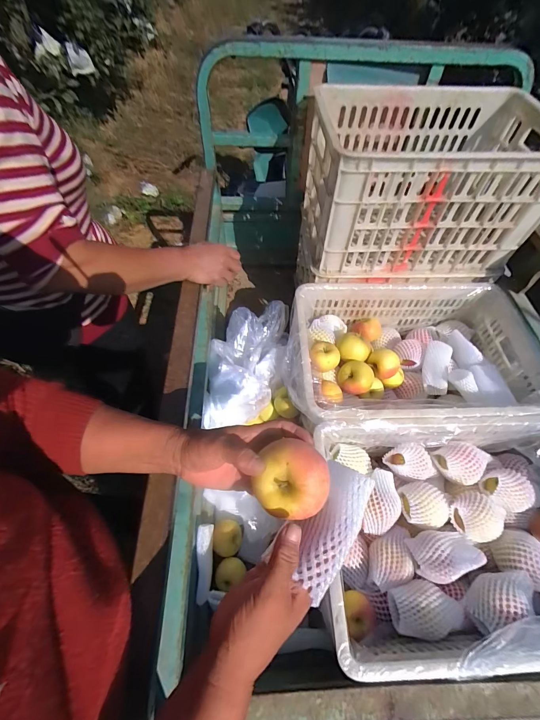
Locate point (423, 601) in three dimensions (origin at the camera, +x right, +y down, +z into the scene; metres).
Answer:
(0.252, 0.397, 0.521)

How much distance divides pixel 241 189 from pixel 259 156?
55.0 centimetres

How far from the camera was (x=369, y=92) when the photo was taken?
0.740 metres

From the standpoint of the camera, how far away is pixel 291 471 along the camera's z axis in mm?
298

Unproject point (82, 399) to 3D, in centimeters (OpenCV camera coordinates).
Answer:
(-21.8, 4.6, 36.8)

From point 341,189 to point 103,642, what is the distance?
724 mm

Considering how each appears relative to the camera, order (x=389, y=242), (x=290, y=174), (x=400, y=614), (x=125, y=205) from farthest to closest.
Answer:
(x=125, y=205)
(x=290, y=174)
(x=389, y=242)
(x=400, y=614)

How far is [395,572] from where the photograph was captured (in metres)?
0.546

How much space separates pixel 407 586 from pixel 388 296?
612 mm

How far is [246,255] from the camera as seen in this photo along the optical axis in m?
1.204

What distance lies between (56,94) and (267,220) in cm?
156.4

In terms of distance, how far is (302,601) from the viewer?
0.852 ft

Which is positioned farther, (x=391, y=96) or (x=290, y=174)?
(x=290, y=174)

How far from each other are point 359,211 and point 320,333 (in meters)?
0.269

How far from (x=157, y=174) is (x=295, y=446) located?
273.6cm

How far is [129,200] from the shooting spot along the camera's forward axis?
6.927 ft

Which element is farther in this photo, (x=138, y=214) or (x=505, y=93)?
(x=138, y=214)

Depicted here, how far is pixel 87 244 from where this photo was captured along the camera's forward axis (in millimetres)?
447

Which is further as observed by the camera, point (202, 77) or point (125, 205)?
point (125, 205)

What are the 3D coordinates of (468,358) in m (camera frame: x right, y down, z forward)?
(0.493, -0.003, 0.787)

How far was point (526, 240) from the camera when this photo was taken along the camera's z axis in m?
0.752

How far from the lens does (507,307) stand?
2.550 ft

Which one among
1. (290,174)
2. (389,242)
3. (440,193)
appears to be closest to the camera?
(440,193)
